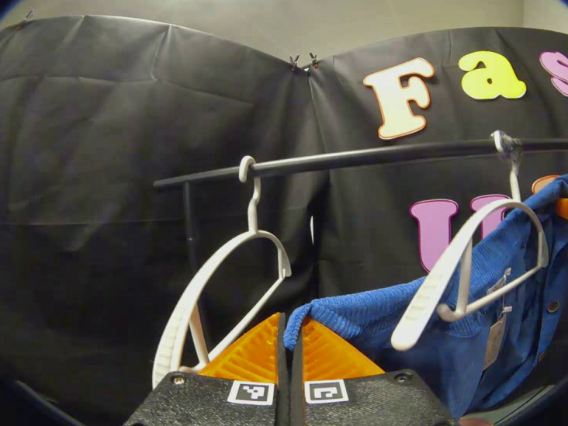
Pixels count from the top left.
Can you estimate how far point (493, 167) is from point (244, 262) in millimeters? Roughly is fine. Leave out the unit. 767
closer one? point (289, 207) / point (493, 167) point (493, 167)
Please tell me the depth of point (239, 142) as seen from the camera. Report lengths in millimeters. Roughly is fine. Leave out the unit. 680
Tell me which of point (300, 182) and point (212, 165) sits nearer to the lens. point (212, 165)
depth of point (176, 103)
Report lengths in millimeters. Roughly is fine. Leave out the unit. 543
depth from camera for point (244, 262)
Report lengths in millimeters. Roughly is fine. Leave out the unit. 659
Distance between point (289, 207) and point (212, 165) please
Report lengths in millimeters. Roughly is fine. Leave out the unit. 303
